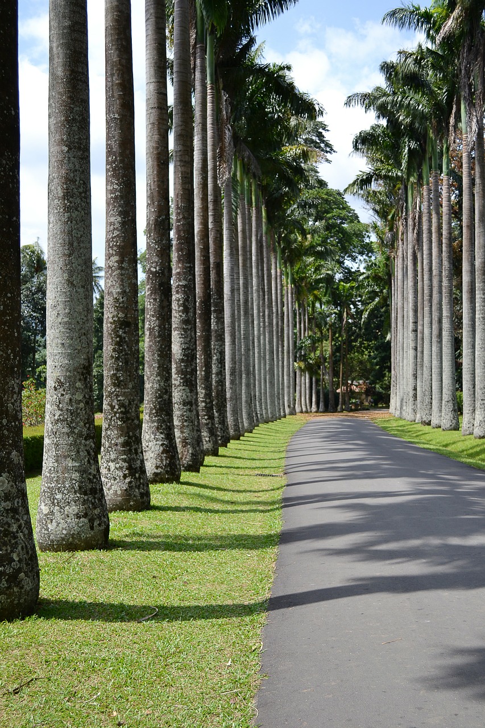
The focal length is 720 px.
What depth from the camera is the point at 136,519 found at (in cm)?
1036

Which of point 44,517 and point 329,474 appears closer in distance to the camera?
point 44,517

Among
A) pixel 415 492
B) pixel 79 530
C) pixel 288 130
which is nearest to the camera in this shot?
pixel 79 530

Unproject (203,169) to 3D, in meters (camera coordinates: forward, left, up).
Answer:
(19.89, 1.08, 5.33)

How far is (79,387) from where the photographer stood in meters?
8.34

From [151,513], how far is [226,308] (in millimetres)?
17140

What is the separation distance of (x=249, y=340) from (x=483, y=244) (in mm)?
10767

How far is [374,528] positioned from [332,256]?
5097 centimetres

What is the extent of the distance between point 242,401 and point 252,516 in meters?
18.6

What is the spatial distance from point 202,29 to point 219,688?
63.4 ft

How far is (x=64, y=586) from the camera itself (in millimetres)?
6926

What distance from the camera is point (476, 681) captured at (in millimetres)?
4648

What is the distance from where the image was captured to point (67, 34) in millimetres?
8547

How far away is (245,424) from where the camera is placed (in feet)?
98.9

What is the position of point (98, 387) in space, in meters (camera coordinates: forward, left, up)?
(56.56, 11.27, -1.80)

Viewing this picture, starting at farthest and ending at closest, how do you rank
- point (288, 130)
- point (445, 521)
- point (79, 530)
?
1. point (288, 130)
2. point (445, 521)
3. point (79, 530)

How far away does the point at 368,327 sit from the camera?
76.8 metres

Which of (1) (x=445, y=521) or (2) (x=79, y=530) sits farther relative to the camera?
(1) (x=445, y=521)

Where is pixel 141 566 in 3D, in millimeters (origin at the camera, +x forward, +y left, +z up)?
(7902, 1098, -2211)

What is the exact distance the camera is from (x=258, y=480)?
16.2 m

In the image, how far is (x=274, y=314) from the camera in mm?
52594

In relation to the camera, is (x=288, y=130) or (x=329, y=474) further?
(x=288, y=130)

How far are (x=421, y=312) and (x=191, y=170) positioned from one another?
2551 cm
